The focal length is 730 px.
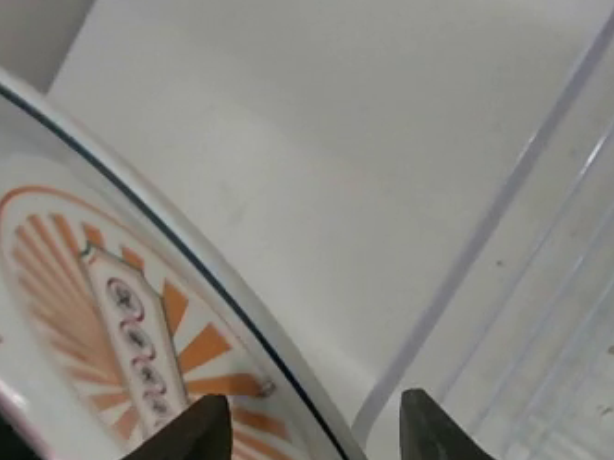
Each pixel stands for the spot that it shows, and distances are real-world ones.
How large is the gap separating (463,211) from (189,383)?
0.815 ft

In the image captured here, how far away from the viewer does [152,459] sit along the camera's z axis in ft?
0.34

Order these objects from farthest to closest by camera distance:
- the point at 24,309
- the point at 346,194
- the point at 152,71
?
the point at 152,71
the point at 346,194
the point at 24,309

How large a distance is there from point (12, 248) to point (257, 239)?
274mm

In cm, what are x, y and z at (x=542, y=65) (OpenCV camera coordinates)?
(12.0, -8.3, 37.5)

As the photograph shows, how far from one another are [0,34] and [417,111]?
1.519 feet

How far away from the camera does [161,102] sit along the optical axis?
561 mm

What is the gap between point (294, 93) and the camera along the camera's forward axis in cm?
47.5

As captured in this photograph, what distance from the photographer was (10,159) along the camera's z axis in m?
0.16

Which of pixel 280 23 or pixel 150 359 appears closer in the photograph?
pixel 150 359

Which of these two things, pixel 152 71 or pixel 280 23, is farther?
pixel 152 71

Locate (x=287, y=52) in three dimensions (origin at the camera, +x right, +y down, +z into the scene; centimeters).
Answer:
(-1.2, -11.4, 49.1)

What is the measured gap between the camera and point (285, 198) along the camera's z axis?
45.5 centimetres

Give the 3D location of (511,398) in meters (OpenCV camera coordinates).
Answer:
(0.095, 0.079, 0.331)

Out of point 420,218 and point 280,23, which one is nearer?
point 420,218

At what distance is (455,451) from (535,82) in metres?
0.31

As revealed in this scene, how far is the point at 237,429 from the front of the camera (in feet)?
0.49

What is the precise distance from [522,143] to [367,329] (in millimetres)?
125

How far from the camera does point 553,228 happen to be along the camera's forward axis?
344 mm

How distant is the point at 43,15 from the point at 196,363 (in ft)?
2.15

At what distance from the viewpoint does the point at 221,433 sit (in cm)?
12.7

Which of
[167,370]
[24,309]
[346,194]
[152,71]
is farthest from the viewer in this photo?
[152,71]

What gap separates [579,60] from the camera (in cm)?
35.9
